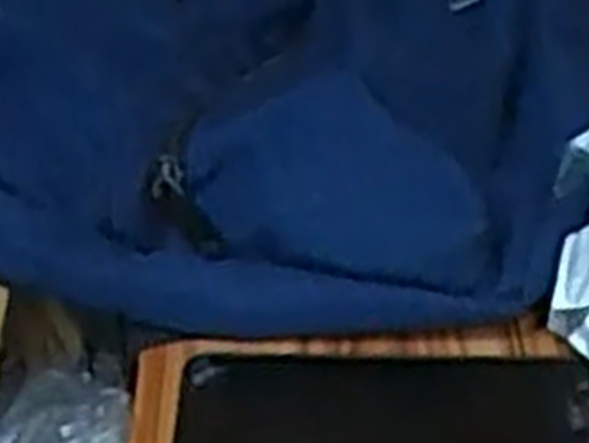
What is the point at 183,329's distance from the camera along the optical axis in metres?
0.614

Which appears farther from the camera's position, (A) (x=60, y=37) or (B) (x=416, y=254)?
(A) (x=60, y=37)

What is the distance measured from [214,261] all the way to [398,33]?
173 mm

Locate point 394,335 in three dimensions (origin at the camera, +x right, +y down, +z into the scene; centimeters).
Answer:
(4.4, 5.0, 60.9)

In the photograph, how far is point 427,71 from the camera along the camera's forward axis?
676 mm

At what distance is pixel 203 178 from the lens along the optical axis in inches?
23.60

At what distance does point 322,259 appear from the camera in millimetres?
602

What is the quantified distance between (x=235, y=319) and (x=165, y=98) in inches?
5.27

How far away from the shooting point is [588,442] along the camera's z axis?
0.618 meters

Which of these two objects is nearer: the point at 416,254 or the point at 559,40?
the point at 416,254

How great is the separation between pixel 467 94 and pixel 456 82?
12 mm

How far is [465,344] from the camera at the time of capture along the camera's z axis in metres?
0.611

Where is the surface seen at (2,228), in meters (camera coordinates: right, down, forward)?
(-0.133, 0.003, 0.635)

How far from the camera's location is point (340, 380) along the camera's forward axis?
2.007ft

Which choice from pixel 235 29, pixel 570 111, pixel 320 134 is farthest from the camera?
pixel 235 29

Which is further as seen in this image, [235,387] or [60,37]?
[60,37]

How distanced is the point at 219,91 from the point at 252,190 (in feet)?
0.311

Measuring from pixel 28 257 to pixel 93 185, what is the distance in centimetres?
4.5

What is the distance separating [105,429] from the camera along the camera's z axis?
563 millimetres

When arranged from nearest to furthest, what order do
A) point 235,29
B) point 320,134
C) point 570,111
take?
point 320,134, point 570,111, point 235,29

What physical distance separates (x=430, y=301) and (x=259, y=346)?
77 millimetres

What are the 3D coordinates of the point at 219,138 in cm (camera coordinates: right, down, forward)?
(-3.2, -3.5, 59.2)

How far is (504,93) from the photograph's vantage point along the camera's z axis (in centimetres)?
66.7
